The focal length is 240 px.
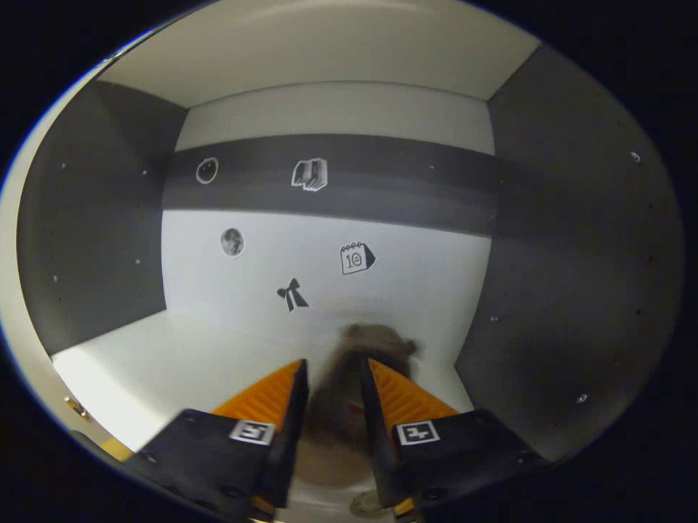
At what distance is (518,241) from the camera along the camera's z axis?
0.186 m

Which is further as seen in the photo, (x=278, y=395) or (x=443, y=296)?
(x=443, y=296)

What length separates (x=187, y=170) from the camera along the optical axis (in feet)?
0.909

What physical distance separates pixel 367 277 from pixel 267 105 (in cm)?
31.4

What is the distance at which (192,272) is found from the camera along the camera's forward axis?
300mm

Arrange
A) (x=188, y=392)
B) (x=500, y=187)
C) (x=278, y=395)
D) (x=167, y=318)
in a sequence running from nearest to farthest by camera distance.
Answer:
(x=278, y=395) → (x=188, y=392) → (x=500, y=187) → (x=167, y=318)

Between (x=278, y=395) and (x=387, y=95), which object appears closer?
(x=278, y=395)

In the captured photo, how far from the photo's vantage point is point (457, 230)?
250 millimetres

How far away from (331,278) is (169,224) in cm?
29.1

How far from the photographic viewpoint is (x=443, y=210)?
249 millimetres

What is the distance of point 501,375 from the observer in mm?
159

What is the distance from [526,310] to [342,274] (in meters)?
0.204

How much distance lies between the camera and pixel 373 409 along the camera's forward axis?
0.086 meters

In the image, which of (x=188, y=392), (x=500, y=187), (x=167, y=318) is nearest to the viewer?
(x=188, y=392)

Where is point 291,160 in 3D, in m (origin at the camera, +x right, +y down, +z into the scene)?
(-0.070, -0.144, 0.261)

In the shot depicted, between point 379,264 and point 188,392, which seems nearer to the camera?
point 188,392

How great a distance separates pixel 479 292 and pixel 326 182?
24.2 cm

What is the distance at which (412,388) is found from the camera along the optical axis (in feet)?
0.334

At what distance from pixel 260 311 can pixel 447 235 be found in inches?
10.36

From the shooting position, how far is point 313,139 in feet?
0.832

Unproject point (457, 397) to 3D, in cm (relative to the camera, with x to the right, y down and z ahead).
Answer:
(12.4, 17.0, 19.5)

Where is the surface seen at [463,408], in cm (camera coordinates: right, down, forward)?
(12.3, 17.3, 17.4)

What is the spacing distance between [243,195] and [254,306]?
17.2 cm
